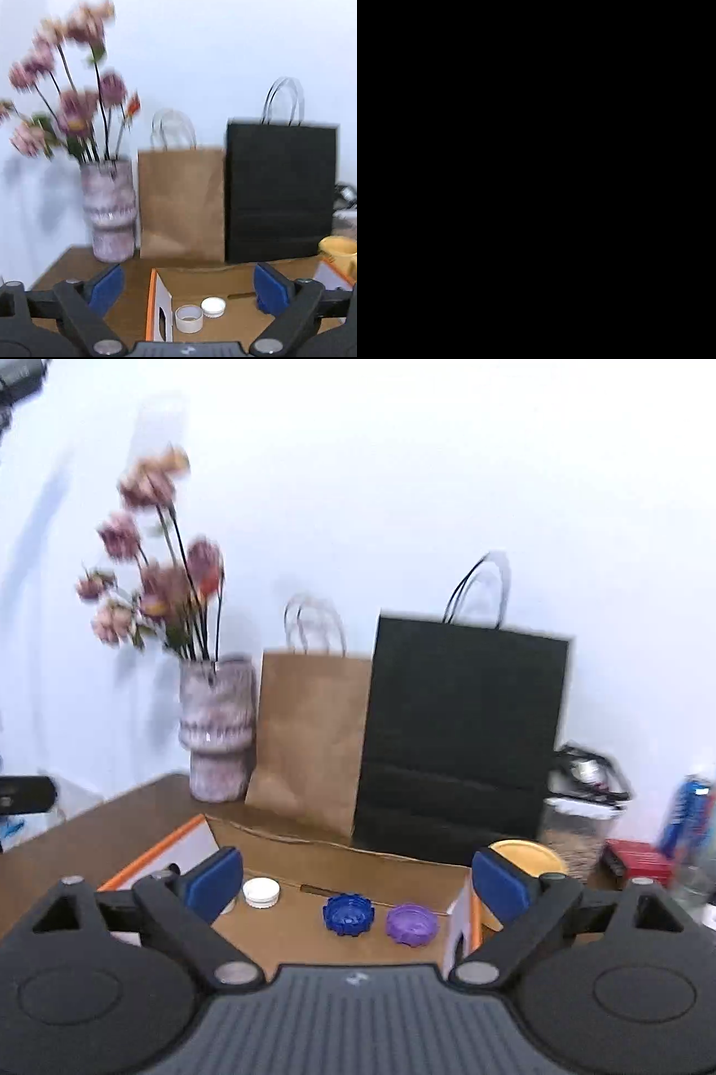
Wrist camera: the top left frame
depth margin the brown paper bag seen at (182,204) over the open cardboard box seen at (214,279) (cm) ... 17.0
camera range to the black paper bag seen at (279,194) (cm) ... 57.1
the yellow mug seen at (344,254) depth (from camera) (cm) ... 45.4
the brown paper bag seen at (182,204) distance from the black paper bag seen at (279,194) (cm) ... 22.3
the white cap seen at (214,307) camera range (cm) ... 41.6
